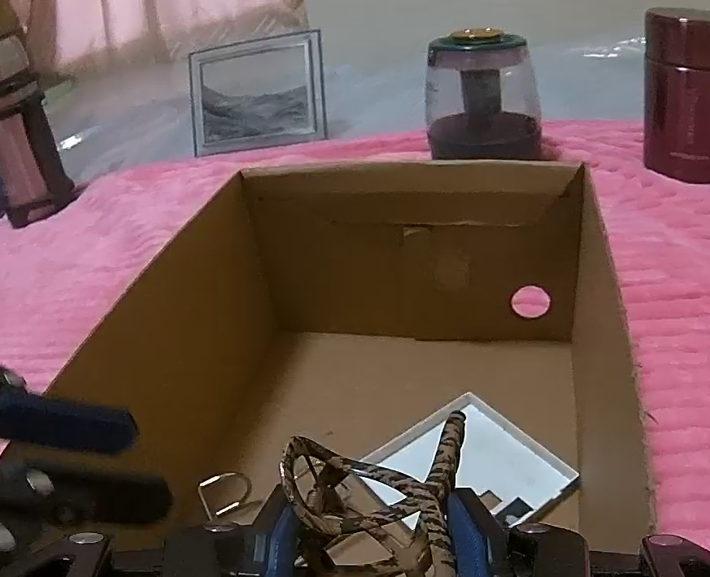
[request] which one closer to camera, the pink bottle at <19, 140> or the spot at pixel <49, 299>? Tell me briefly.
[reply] The spot at pixel <49, 299>.
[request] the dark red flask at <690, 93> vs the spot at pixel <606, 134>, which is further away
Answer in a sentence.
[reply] That would be the spot at pixel <606, 134>.
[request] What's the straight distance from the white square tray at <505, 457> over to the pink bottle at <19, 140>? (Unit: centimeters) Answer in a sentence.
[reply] The distance is about 80.8 cm.
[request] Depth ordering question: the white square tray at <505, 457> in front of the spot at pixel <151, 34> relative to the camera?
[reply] yes
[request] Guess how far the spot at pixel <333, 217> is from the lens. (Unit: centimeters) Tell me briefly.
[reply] Roughly 37.4 cm.
